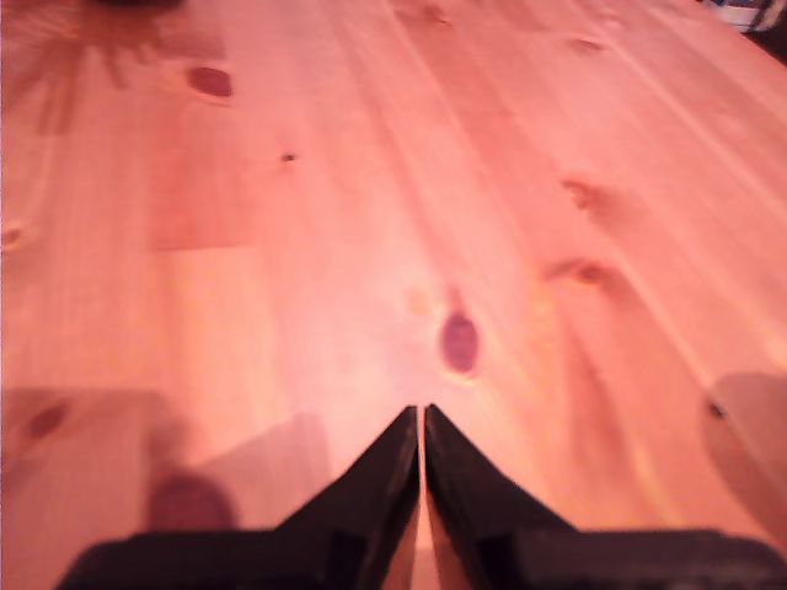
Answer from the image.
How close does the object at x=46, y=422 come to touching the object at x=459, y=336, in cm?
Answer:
Roughly 14.7cm
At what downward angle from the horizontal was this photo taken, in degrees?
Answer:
Roughly 47°
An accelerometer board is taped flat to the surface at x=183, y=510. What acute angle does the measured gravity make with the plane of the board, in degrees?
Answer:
Roughly 90°
